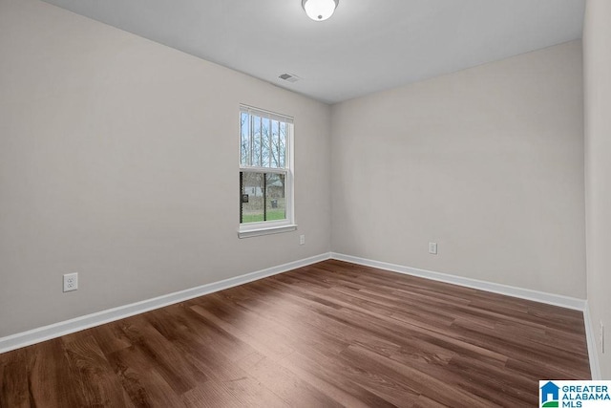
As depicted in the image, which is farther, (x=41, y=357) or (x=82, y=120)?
(x=82, y=120)

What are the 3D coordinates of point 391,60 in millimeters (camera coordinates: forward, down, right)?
(2922, -1497, 903)

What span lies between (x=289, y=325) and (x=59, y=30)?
9.26 ft

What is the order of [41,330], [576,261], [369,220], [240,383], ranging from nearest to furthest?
1. [240,383]
2. [41,330]
3. [576,261]
4. [369,220]

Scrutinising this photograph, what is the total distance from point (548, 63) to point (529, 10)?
0.79 metres

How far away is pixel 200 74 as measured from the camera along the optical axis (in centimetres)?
288

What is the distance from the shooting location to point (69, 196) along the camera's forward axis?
2.12 meters

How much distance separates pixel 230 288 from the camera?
3.10 m

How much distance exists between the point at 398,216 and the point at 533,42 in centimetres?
216

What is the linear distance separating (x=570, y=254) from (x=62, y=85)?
4.47 m

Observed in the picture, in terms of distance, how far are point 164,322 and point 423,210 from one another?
300 centimetres

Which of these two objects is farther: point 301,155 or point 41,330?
point 301,155

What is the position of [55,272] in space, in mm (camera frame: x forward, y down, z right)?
(2072, 510, -1851)

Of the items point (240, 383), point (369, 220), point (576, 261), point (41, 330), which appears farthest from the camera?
point (369, 220)

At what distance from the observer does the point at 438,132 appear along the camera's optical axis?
3.32 metres

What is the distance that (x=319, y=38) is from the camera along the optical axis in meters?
2.51

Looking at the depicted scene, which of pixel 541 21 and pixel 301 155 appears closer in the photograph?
pixel 541 21

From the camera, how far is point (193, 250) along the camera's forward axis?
2.85 m

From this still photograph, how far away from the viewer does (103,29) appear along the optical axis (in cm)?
227

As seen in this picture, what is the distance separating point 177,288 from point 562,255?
3660 mm

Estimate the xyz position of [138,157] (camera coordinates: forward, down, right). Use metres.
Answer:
(2.47, -0.41, -1.48)

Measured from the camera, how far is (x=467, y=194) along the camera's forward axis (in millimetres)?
3111

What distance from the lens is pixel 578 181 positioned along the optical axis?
2.52m
